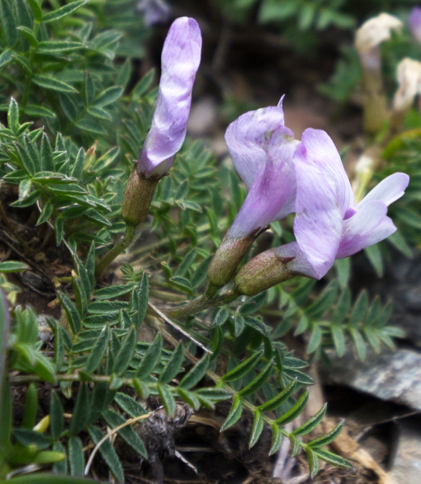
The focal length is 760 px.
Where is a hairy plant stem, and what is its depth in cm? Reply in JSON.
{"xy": [201, 304], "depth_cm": 8.5}
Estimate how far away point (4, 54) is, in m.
0.09
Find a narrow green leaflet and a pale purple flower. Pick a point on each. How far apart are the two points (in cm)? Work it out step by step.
Narrow green leaflet: pixel (142, 298), depth ≈ 8.3 cm
Pale purple flower: pixel (261, 180), depth ≈ 7.8 cm
Offset across the image ≈ 1.8 cm
Depth offset = 8.3 - 7.8 = 0.5 cm
Distance = √(offset across the image² + depth offset²) = √(1.8² + 0.5²) = 1.9 cm
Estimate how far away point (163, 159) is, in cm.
8.0
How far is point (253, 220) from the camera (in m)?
0.08
